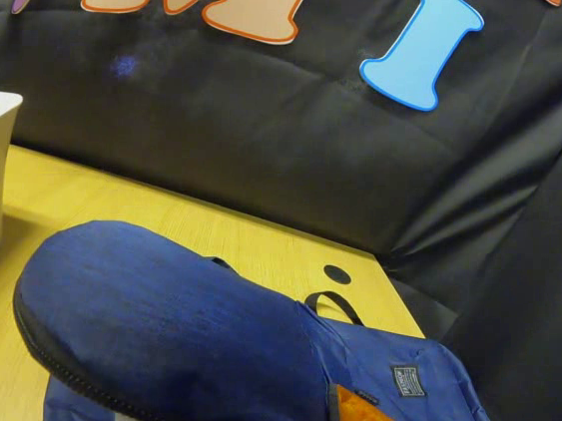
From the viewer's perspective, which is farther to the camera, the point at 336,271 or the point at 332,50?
the point at 336,271

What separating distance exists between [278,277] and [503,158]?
22.50 inches

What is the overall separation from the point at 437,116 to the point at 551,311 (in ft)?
1.944

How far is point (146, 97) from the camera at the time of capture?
480 millimetres

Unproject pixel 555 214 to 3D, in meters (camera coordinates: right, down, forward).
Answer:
(0.690, -0.018, 0.601)

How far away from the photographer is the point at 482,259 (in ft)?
2.369

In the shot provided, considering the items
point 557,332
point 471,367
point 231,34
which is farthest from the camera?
point 471,367

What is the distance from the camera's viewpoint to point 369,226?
64.6cm

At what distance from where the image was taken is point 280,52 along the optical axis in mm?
464

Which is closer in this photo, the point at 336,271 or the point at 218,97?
the point at 218,97

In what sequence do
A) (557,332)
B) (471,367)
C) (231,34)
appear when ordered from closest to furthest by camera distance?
1. (231,34)
2. (557,332)
3. (471,367)

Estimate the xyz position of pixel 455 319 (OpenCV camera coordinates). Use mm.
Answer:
(467, 325, 725)

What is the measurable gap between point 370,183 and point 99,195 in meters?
0.484

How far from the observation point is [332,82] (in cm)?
49.7

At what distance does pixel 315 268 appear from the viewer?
543 millimetres

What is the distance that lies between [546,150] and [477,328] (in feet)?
1.867

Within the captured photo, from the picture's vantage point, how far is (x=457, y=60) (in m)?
0.477

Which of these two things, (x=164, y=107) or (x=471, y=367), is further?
(x=471, y=367)

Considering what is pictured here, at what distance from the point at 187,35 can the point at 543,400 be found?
114.2cm

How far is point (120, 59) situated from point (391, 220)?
635 mm

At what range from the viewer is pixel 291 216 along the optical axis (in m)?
0.621

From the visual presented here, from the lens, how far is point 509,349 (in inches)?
22.98

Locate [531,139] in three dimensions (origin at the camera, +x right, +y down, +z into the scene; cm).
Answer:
(57.0, -22.0, 57.1)
